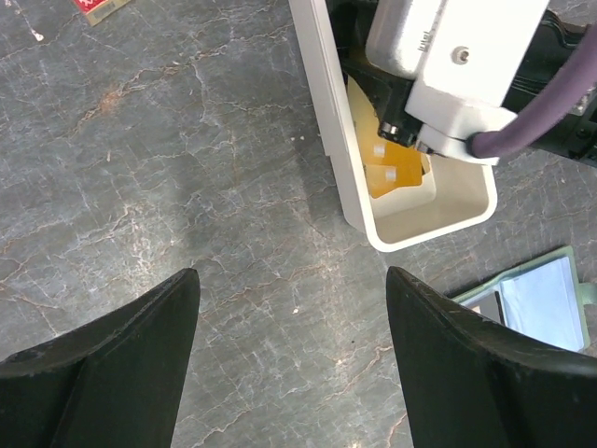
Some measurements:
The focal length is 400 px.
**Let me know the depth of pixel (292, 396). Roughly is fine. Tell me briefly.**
I'd estimate 32cm.

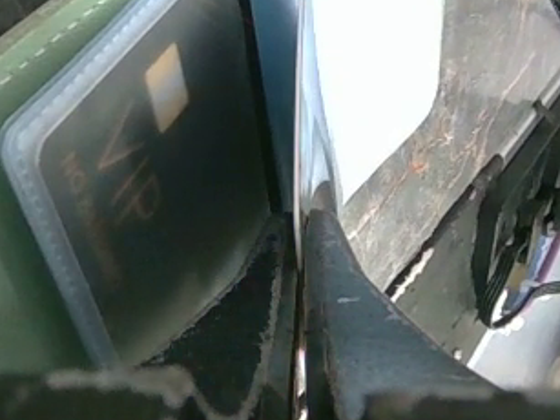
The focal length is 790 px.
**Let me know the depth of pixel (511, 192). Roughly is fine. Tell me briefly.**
I'd estimate 35cm.

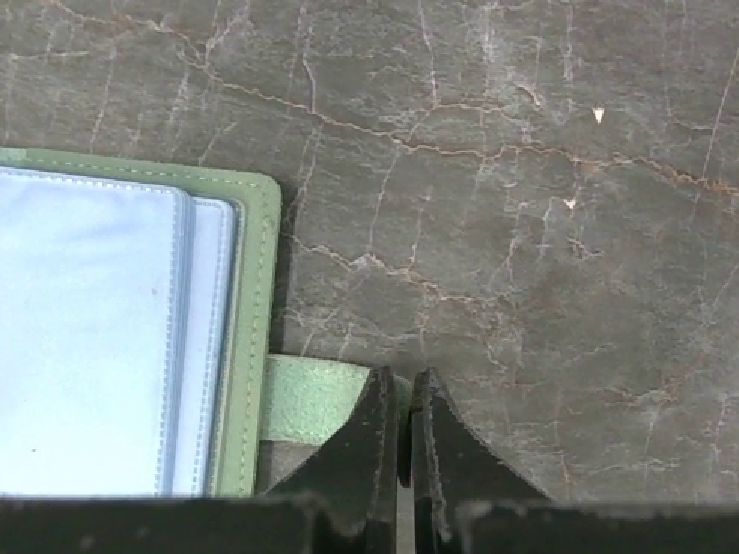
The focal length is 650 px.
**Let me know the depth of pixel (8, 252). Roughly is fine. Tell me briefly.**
I'd estimate 15cm.

